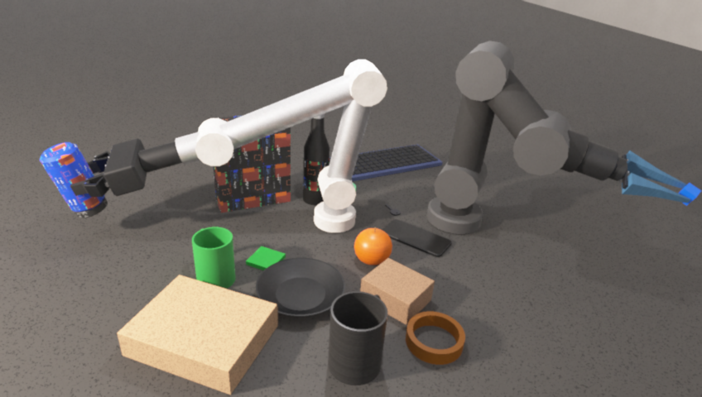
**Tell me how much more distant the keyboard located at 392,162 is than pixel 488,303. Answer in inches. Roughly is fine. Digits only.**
18

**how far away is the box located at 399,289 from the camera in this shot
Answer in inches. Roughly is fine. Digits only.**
34

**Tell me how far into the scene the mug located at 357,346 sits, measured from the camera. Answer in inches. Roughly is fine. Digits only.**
27

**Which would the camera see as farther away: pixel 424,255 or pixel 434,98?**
pixel 434,98

